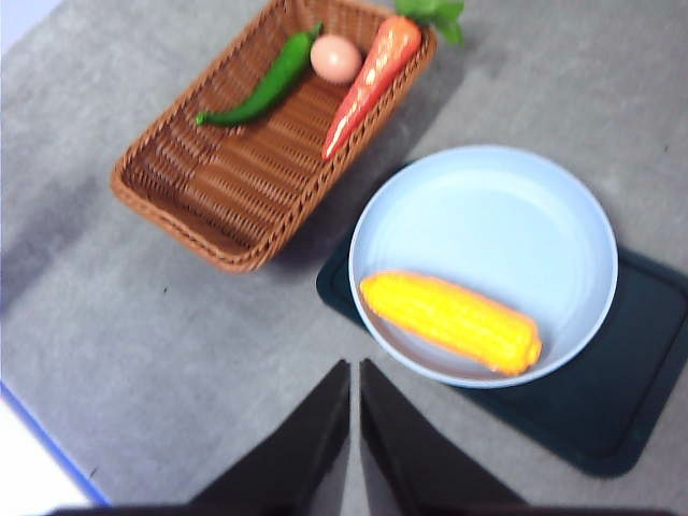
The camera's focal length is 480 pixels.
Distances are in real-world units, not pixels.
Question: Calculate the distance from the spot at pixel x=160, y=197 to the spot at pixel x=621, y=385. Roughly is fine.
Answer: Roughly 415 millimetres in a straight line.

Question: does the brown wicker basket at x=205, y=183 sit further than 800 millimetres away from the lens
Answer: no

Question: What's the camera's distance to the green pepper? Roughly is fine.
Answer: It's 505 millimetres away.

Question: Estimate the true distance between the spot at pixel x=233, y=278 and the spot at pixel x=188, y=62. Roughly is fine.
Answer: I get 312 millimetres.

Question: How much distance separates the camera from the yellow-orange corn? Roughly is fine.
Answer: Maybe 339 millimetres.

